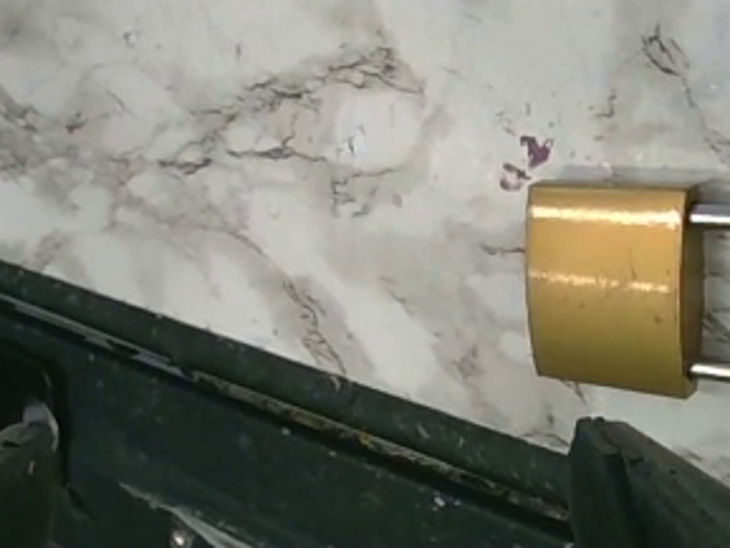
From the lens, the brass padlock located at (615, 286) is about 26 cm away.
From the lens, the spot at pixel (597, 172) is about 27 cm away.
From the lens, the spot at pixel (572, 97) is about 27 cm away.
